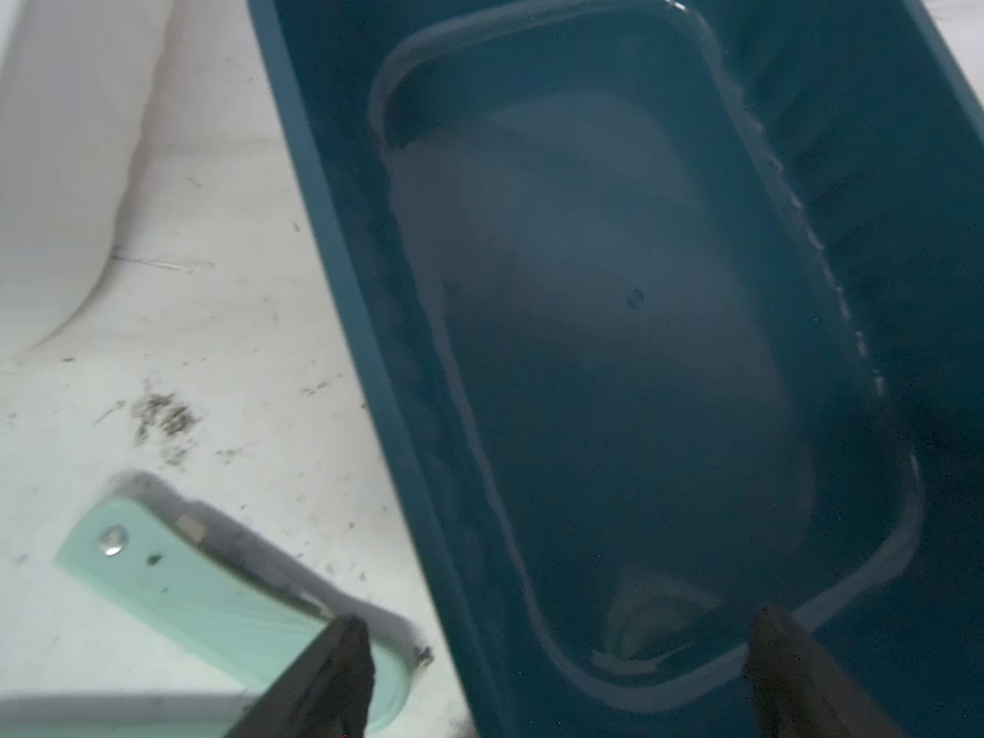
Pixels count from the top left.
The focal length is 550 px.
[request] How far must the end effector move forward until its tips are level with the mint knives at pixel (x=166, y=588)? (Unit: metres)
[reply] 0.037
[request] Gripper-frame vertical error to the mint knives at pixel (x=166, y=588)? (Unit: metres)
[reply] 0.032 down
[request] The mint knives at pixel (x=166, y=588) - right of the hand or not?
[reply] No.
